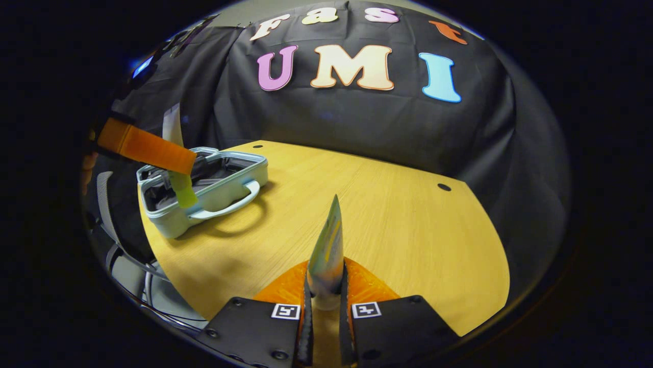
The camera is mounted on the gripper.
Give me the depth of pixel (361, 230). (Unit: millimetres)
303 millimetres

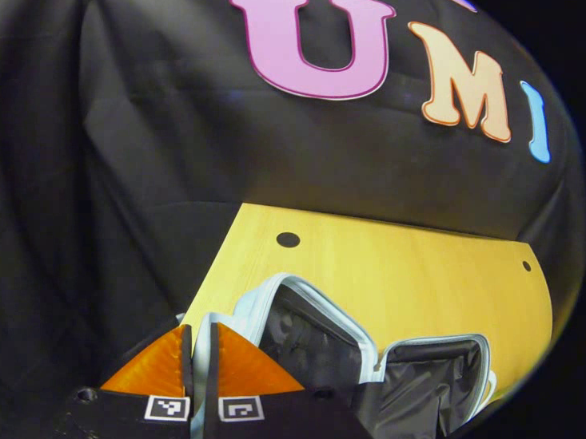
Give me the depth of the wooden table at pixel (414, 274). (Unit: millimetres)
526 millimetres

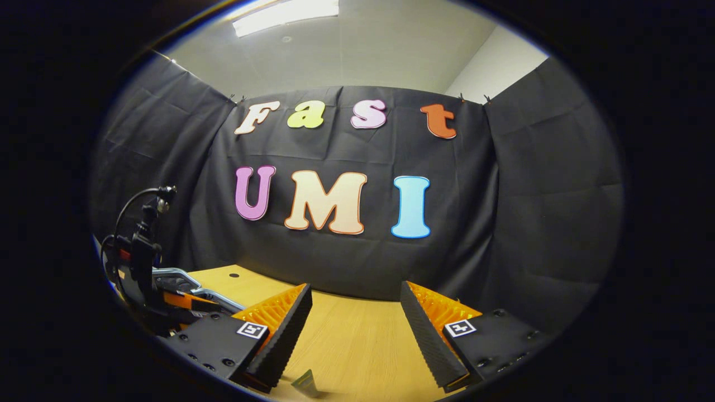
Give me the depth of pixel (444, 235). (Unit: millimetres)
735 millimetres

